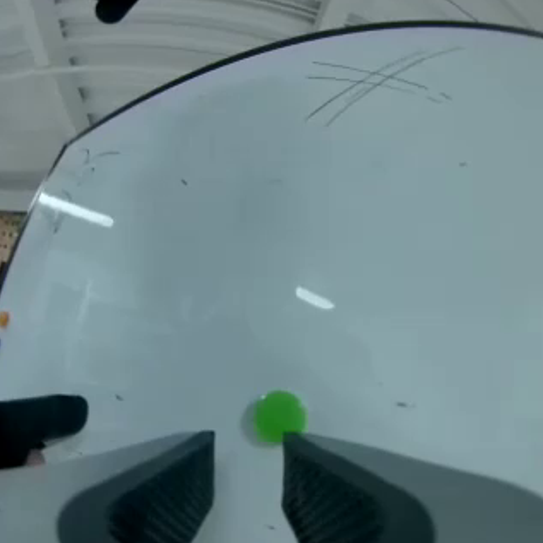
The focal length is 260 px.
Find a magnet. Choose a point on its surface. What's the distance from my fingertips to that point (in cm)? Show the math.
Where the fingertips would meet: pixel (236, 425), depth ≈ 10.7 cm
Magnet: pixel (278, 415), depth ≈ 14.5 cm
Forward = object depth - fingertip depth = 14.5 - 10.7 = 3.8 cm
Right of the fingertips ≈ 2.2 cm
Down from the fingertips ≈ 1.3 cm
Total distance = √(forward² + right² + down²) = √(3.8² + 2.2² + 1.3²) = 4.6 cm
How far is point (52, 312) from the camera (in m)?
0.28
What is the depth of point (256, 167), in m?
0.22
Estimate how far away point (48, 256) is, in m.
0.33
